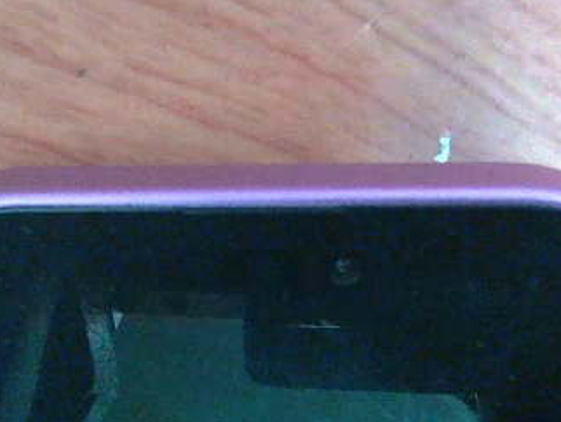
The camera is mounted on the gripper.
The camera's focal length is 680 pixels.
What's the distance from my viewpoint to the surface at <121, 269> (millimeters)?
approx. 67 millimeters
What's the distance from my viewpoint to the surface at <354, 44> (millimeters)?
approx. 77 millimeters
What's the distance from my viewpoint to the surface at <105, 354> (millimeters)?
approx. 71 millimeters
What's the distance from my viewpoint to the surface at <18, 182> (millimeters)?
approx. 67 millimeters
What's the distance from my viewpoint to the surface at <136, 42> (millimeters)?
approx. 69 millimeters
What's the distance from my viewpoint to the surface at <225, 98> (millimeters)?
approx. 75 millimeters
